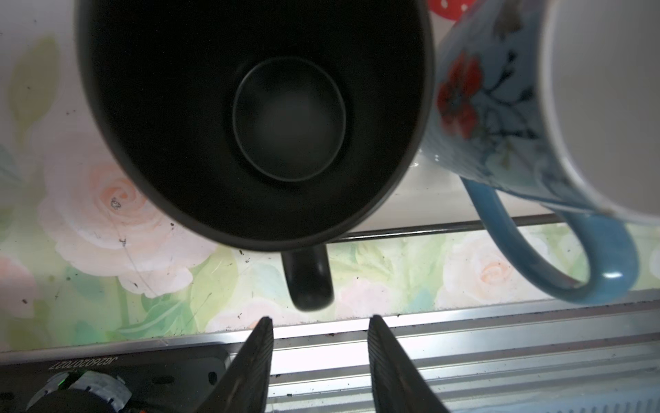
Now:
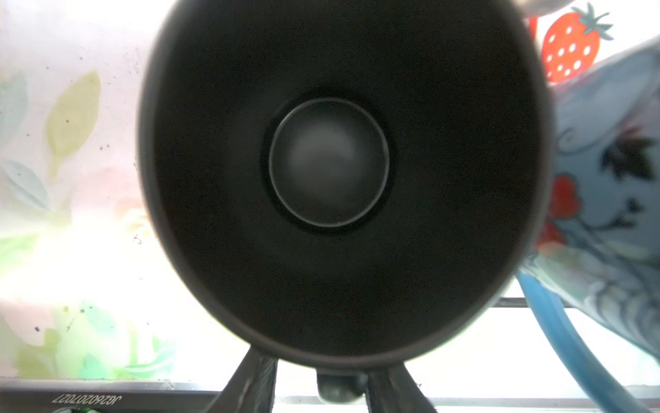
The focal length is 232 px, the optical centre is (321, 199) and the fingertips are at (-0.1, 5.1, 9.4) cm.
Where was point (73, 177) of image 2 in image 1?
[41, 144]
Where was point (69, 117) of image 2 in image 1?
[30, 83]
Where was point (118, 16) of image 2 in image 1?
out of view
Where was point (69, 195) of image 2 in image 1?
[40, 163]
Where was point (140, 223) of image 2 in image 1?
[117, 186]
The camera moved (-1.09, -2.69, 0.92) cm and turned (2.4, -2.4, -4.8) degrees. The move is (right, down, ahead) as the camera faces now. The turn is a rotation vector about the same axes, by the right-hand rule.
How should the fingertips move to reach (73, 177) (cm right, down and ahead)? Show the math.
In image 1: (41, 144)
Lens distortion: small
Without the rotation = (41, 144) rotated by (-2.4, 2.4, 4.8) degrees = (71, 135)
Parallax in y = 135 - 177 = -42 px
Pixels from centre = 135 - 199 = -64 px
Depth = (focal length · move down - pixels from centre · move ahead) / parallax = (232 · (-2.69) - (-64) · 0.92) / (-42) = (-624.08 - (-58.88)) / (-42) = -565.2 / (-42) = 13.5 cm
Right of the camera = (x - centre x) · depth / focal length = (73 - 321) · 13.5 / 232 = -14.4 cm
Down from the camera = (y - centre y) · depth / focal length = (177 - 199) · 13.5 / 232 = -1.3 cm
From the fingertips = (right, down, depth) - fingertips = (-14.4, -1.3, 13.5) - (-0.1, 5.1, 9.4) = (-14.3, -6.4, 4.1) cm
If I closed now, would that point be between the fingertips? no
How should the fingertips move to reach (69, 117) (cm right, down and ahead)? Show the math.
In image 1: (30, 83)
Lens distortion: small
Without the rotation = (30, 83) rotated by (-2.4, 2.4, 4.8) degrees = (69, 78)
Parallax in y = 78 - 117 = -39 px
Pixels from centre = 78 - 199 = -121 px
Depth = (focal length · move down - pixels from centre · move ahead) / parallax = (232 · (-2.69) - (-121) · 0.92) / (-39) = (-624.08 - (-111.32)) / (-39) = -512.76 / (-39) = 13.1 cm
Right of the camera ≈ -14.3 cm
Down from the camera ≈ -4.3 cm
From the fingertips = (right, down, depth) - fingertips = (-14.3, -4.3, 13.1) - (-0.1, 5.1, 9.4) = (-14.2, -9.4, 3.7) cm
If I closed now, would that point be between the fingertips? no
